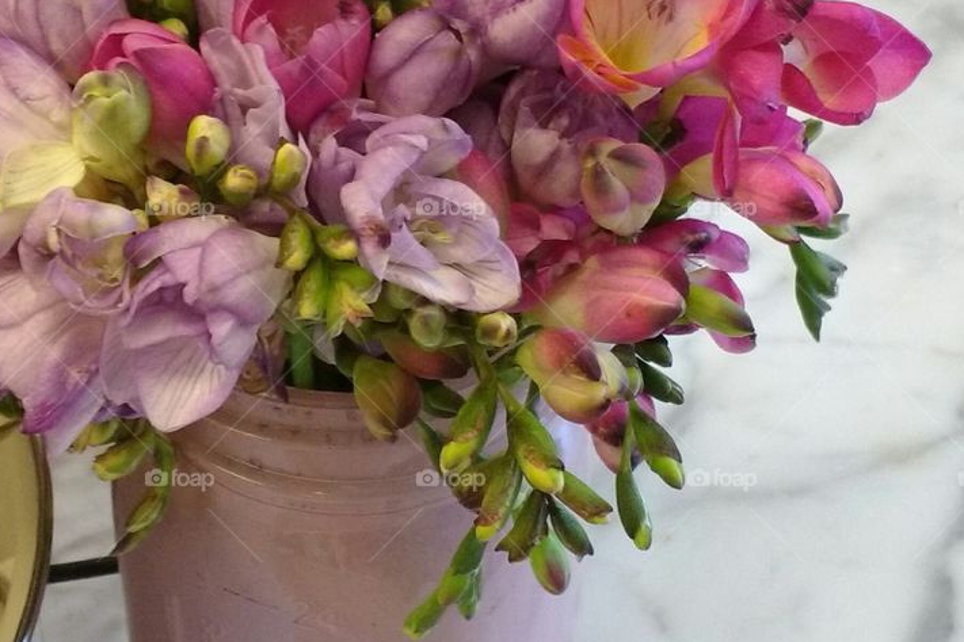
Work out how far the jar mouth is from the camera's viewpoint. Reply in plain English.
20.1 in.

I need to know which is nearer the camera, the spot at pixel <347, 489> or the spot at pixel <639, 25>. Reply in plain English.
The spot at pixel <639, 25> is the nearer one.

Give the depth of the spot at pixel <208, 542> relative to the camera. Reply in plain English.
Somewhere near 21.7 in.

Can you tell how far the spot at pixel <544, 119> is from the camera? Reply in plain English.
Close to 18.2 in.

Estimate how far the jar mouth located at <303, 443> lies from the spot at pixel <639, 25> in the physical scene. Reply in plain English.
Roughly 4.9 in in a straight line.

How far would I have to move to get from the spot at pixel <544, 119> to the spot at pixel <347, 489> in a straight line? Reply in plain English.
About 4.2 in, straight-line.

